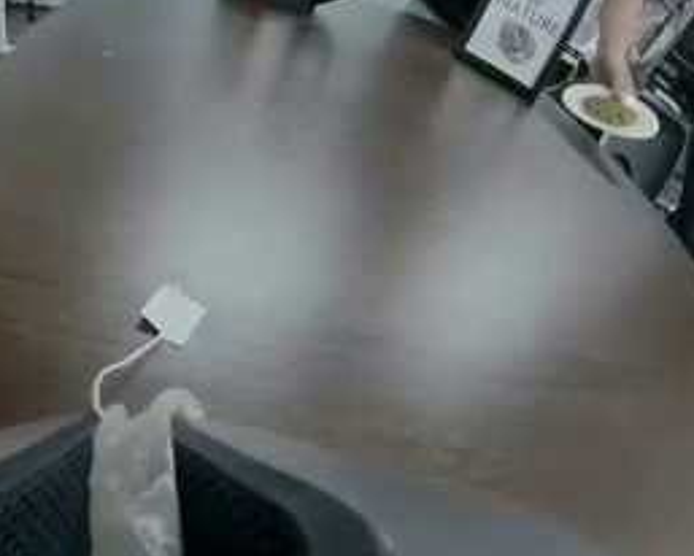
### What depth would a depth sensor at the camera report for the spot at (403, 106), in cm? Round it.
40 centimeters

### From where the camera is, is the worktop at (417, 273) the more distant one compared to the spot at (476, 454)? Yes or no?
Yes

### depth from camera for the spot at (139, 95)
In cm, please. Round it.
23 centimeters

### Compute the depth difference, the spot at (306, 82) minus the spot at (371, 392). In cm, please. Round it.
17 centimeters

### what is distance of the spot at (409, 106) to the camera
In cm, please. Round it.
41 centimeters

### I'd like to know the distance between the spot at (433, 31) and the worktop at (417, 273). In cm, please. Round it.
72 centimeters

